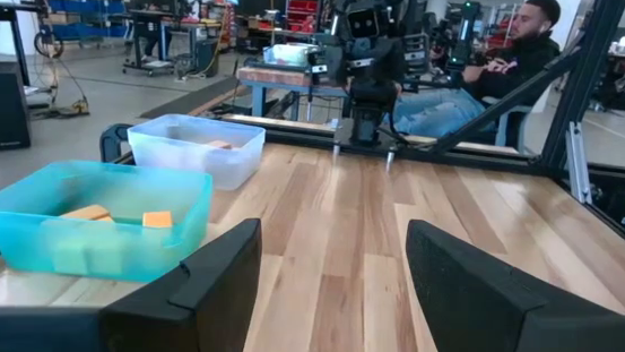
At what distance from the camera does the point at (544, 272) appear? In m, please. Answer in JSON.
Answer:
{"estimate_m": 0.42}
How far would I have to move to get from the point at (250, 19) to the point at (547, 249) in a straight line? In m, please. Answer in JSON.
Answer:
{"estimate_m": 4.47}
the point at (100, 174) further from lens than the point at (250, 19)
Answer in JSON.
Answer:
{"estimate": false}
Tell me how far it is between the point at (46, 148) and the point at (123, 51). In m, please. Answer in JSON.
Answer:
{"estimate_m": 2.60}
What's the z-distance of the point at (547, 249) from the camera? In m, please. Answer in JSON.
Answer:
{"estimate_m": 0.46}
